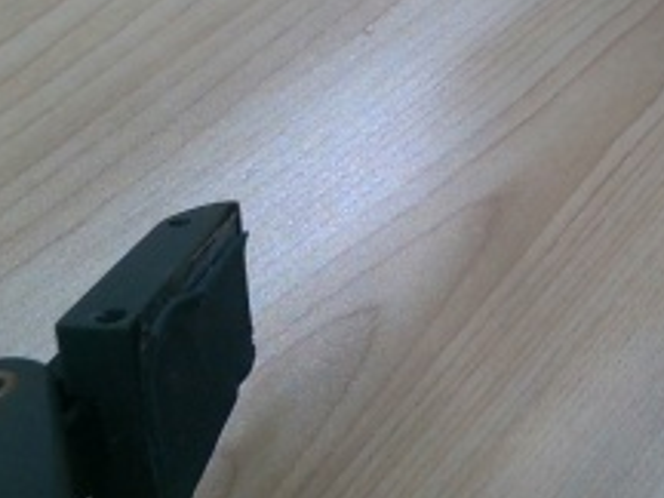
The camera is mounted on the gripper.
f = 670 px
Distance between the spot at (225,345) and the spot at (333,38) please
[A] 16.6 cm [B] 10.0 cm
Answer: B
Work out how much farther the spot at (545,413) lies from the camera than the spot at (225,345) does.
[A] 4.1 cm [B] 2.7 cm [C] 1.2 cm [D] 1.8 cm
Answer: A
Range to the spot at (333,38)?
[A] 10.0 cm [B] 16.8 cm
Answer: B
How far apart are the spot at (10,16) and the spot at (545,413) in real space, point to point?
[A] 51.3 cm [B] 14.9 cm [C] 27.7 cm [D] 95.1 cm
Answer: B
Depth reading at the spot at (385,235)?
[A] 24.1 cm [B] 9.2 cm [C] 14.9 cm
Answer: C
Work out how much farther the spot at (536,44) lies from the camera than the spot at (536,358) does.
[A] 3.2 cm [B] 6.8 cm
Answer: A
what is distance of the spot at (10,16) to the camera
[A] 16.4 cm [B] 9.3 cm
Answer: A
